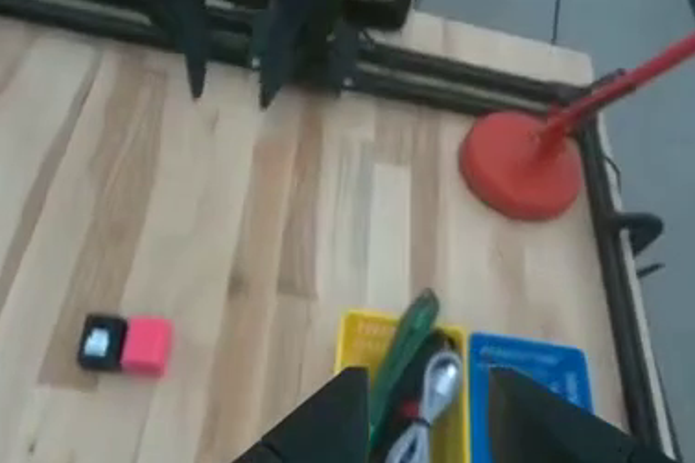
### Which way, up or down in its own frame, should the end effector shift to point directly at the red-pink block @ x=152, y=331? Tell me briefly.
It's down.

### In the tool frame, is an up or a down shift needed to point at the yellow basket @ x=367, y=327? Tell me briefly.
It's down in the gripper's frame.

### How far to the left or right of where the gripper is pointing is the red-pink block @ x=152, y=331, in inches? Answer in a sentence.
The off-center distance of the red-pink block @ x=152, y=331 from the gripper centerline is 7.4 inches left.

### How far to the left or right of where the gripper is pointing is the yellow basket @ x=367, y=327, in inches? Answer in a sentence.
The off-center distance of the yellow basket @ x=367, y=327 from the gripper centerline is 0.6 inches left.

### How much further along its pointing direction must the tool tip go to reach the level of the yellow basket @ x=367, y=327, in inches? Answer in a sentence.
Along the tool axis, the yellow basket @ x=367, y=327 sits beyond the tool tip by 15.1 inches.

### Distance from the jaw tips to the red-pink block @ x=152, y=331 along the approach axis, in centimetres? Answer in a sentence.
The gripper's remaining advance to be level with the red-pink block @ x=152, y=331 is 34.4 centimetres.

